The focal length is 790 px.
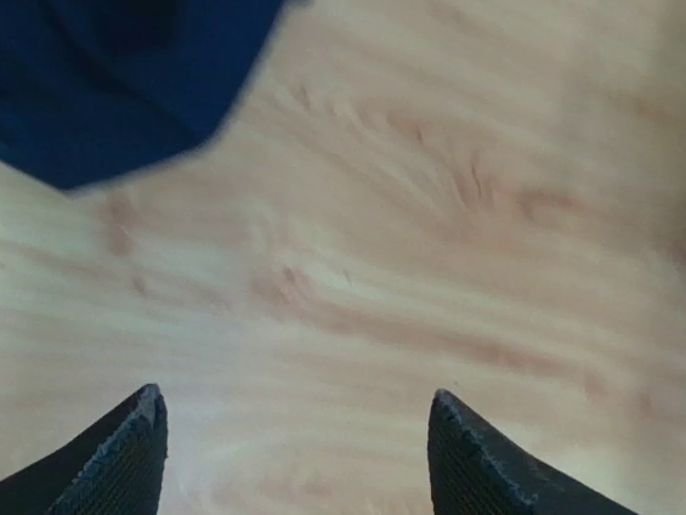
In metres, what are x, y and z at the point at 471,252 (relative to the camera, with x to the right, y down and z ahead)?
(0.074, -0.003, 0.463)

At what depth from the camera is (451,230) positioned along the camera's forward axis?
456 millimetres

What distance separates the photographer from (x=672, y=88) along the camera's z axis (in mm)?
535

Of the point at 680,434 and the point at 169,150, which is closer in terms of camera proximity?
the point at 169,150

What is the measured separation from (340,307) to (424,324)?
2.17 inches

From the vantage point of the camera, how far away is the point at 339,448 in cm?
42.6

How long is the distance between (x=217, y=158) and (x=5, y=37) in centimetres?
10.9

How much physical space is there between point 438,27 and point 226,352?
0.705 ft

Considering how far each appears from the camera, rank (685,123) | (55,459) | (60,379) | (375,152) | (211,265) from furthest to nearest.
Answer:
(685,123) > (375,152) > (211,265) > (60,379) > (55,459)

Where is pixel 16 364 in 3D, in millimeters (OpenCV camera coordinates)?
(-149, 49, 347)

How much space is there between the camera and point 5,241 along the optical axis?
0.345m

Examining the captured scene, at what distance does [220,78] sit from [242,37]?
0.021m

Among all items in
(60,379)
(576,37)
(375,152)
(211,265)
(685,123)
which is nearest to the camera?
(60,379)

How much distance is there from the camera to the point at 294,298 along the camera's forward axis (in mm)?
411

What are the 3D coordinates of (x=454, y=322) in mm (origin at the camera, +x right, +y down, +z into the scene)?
(64, 38, 459)

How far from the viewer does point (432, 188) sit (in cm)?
45.0

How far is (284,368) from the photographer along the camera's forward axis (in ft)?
1.346

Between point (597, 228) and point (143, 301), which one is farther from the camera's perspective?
point (597, 228)

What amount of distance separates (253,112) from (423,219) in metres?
0.114

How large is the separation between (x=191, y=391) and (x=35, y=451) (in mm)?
78

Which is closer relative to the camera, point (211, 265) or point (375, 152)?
point (211, 265)

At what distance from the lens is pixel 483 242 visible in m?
0.468

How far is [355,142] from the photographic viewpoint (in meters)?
0.426
